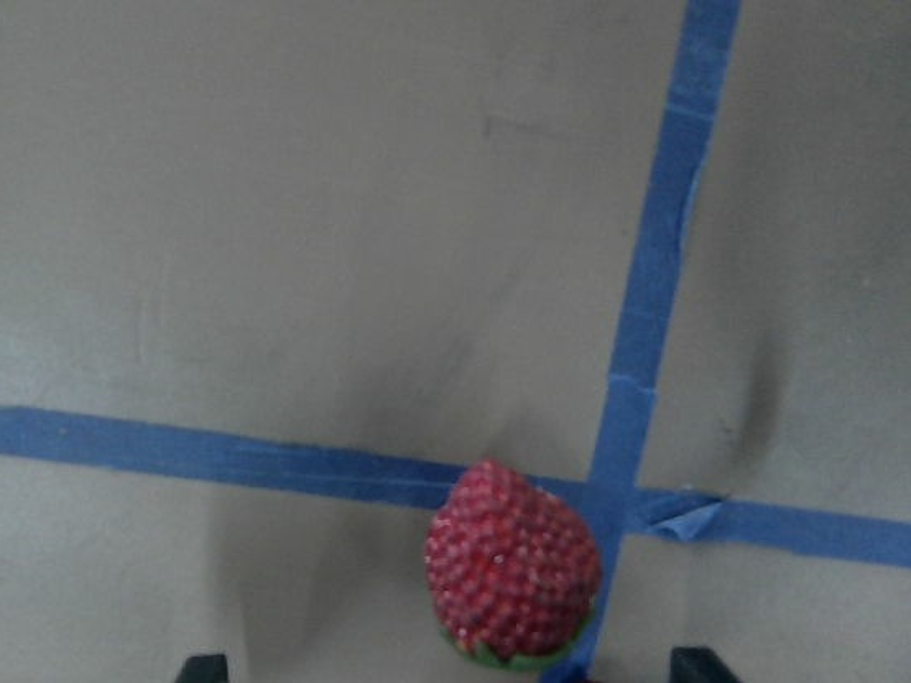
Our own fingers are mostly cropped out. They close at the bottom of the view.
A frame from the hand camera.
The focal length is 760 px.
I want to know the distance between the gripper fingertips and the strawberry at (510, 555). Report lengths in inches. Round it. Format: JSON -> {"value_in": 2}
